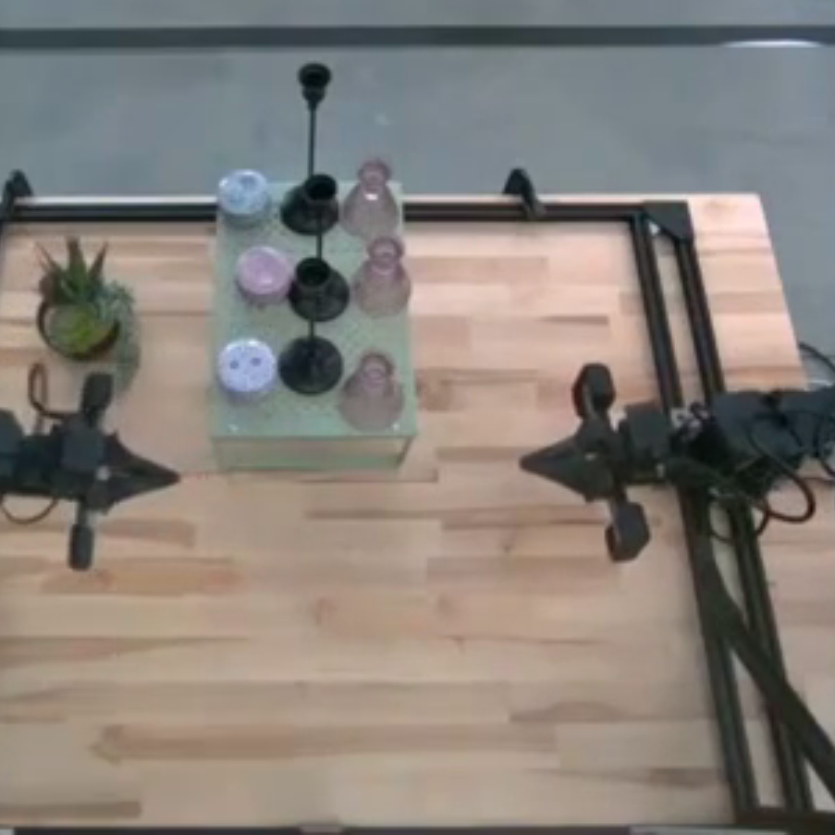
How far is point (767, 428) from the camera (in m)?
0.769
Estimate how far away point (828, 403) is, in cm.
85.1
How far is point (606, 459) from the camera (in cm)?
86.0
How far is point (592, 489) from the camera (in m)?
0.849
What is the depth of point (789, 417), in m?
0.776
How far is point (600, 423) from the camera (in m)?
0.861
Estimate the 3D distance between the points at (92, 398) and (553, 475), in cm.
45.0
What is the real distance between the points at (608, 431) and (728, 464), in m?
0.107
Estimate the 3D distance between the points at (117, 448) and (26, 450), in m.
0.083
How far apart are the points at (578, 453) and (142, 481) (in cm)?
42.4
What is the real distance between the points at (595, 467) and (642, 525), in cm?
6.7
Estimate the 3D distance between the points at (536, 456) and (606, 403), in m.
0.094
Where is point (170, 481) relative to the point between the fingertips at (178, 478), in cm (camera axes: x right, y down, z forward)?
-0.7, 0.1, -1.0
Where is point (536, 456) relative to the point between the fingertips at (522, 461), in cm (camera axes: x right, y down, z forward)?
1.2, -0.6, -0.5
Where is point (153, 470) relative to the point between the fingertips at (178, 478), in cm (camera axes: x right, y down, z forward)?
-2.2, -1.0, -1.2
